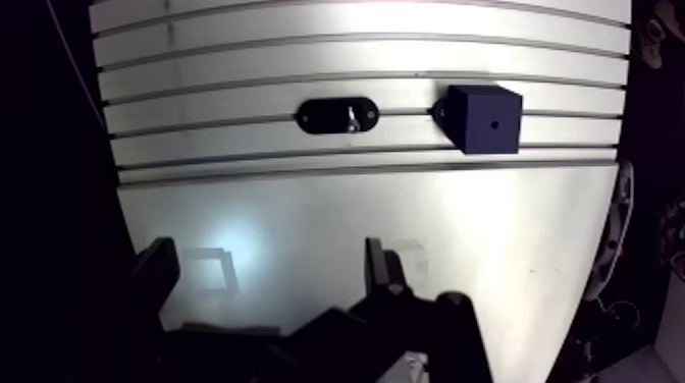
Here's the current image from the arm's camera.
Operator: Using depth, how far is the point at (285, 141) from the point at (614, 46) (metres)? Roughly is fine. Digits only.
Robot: 0.52
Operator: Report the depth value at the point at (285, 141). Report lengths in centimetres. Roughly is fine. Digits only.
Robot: 51
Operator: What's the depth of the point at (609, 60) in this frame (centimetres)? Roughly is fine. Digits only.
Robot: 46
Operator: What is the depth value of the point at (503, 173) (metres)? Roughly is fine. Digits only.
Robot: 0.53
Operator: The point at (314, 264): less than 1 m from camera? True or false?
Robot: True
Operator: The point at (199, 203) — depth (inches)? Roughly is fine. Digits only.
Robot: 21
